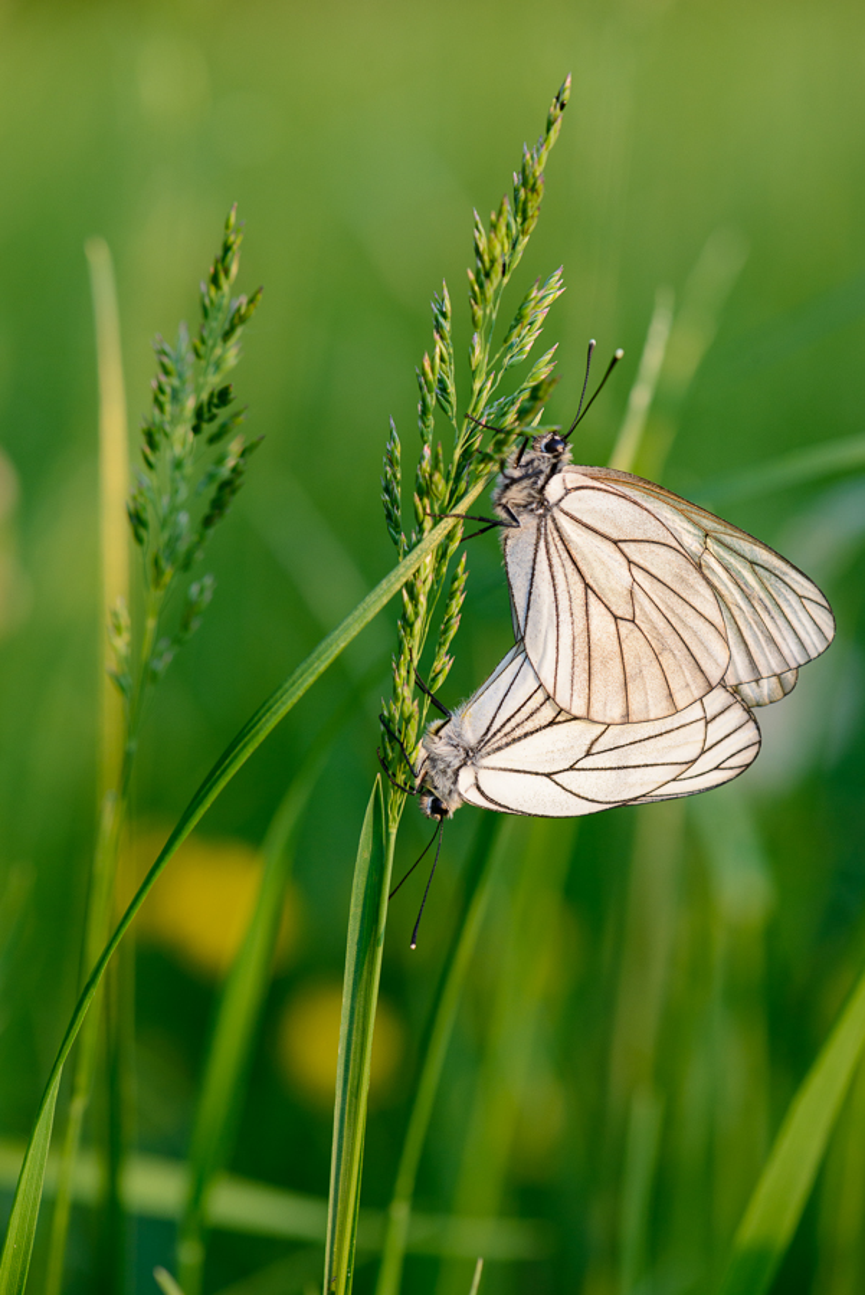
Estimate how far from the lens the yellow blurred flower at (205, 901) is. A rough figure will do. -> The camera is 9 in from the yellow blurred flower at (205, 901).
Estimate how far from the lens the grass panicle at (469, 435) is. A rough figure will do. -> The camera is 4 in from the grass panicle at (469, 435).
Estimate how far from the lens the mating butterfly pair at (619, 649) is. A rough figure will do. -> The camera is 6 in from the mating butterfly pair at (619, 649).
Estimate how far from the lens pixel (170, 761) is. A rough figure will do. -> The camera is 11 in from pixel (170, 761).
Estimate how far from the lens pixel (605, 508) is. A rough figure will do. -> The camera is 6 in from pixel (605, 508).
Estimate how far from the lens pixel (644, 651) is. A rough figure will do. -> The camera is 6 in from pixel (644, 651).
